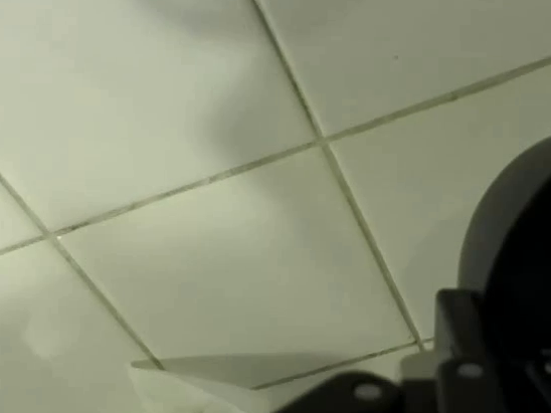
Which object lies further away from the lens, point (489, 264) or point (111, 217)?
Point (111, 217).
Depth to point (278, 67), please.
About 10 in.
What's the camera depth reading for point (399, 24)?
About 9 in.
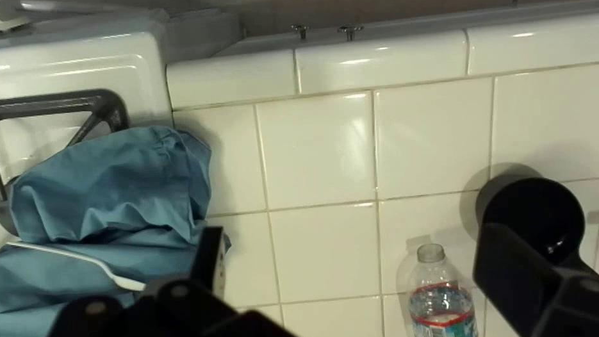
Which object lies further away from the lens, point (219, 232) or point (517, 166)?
Point (517, 166).
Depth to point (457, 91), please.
About 18 in.
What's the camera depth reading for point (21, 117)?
About 18 in.
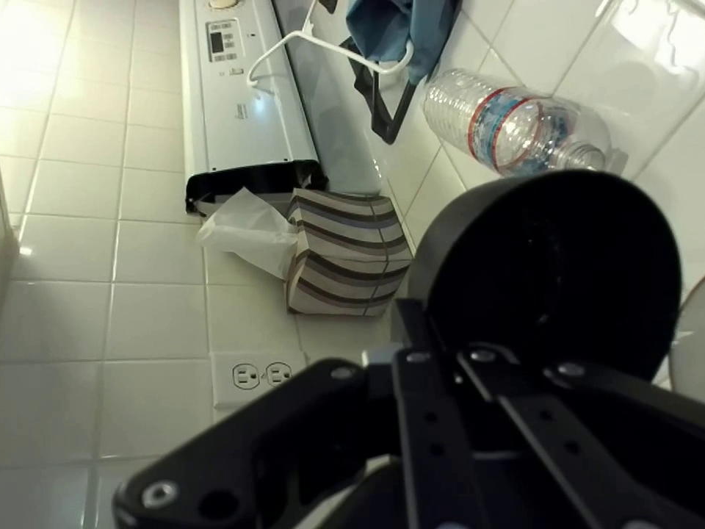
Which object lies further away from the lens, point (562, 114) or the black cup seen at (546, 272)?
Point (562, 114).
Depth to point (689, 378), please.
About 9 in.
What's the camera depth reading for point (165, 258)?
About 27 in.
